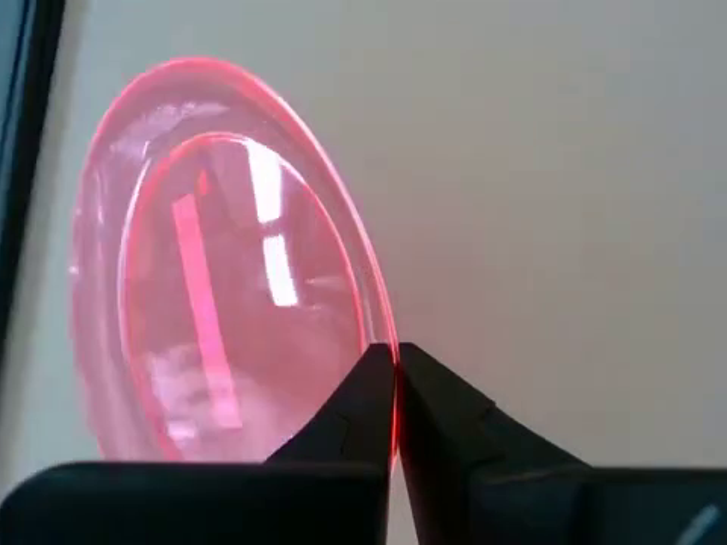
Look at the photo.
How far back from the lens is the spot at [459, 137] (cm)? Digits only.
19.8
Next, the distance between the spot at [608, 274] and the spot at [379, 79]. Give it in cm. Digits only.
12.4
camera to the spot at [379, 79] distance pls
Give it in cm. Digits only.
21.6
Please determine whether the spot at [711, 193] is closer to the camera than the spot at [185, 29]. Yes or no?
Yes.
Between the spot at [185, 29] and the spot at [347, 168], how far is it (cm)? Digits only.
14.0
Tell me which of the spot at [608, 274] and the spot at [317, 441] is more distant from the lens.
spot at [608, 274]
